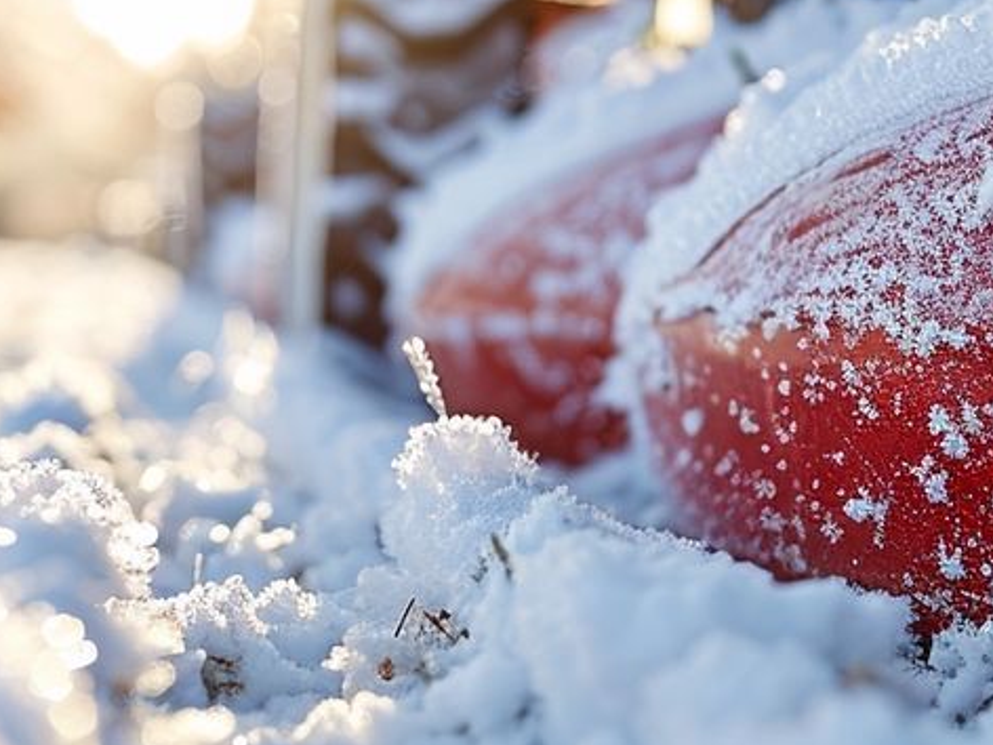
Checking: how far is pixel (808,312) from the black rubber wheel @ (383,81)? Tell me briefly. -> Somewhere around 47.4 centimetres.
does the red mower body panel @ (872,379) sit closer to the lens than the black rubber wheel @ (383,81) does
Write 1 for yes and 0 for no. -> 1
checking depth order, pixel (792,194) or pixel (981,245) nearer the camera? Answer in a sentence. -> I'd say pixel (981,245).
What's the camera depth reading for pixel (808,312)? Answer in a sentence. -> I'd estimate 43.8 centimetres.
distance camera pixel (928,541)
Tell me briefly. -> 41.1 centimetres.
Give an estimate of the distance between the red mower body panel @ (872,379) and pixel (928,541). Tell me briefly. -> roughly 3.4 centimetres
